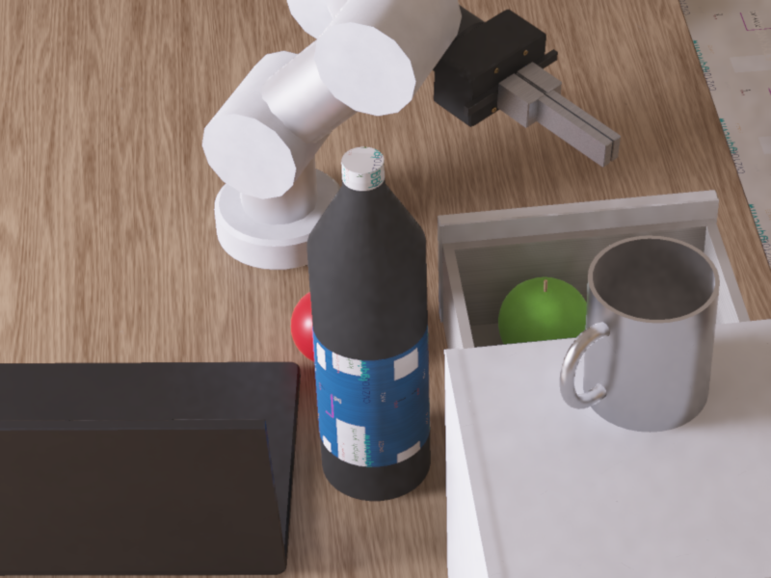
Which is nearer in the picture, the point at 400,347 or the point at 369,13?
the point at 400,347

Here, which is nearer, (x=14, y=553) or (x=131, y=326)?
(x=14, y=553)

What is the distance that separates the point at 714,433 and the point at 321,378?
348mm

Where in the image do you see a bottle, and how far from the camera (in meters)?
(370, 336), 1.590 meters

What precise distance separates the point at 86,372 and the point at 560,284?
436 millimetres

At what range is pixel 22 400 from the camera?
5.870ft

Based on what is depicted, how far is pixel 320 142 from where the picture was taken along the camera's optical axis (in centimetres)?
187.5

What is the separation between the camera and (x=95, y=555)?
1634mm

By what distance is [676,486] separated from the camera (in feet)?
4.573

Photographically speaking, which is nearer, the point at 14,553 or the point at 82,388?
the point at 14,553

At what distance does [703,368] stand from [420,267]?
25.4 centimetres

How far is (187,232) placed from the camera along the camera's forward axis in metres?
1.960

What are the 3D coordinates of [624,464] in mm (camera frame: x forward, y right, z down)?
(1410, 156, 115)

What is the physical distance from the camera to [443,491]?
67.56 inches

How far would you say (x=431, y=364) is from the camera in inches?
71.81

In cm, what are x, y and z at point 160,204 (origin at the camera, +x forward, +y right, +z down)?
(199.1, -20.8, -7.8)

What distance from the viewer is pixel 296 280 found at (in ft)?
6.258

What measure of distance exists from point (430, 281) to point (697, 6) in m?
1.484
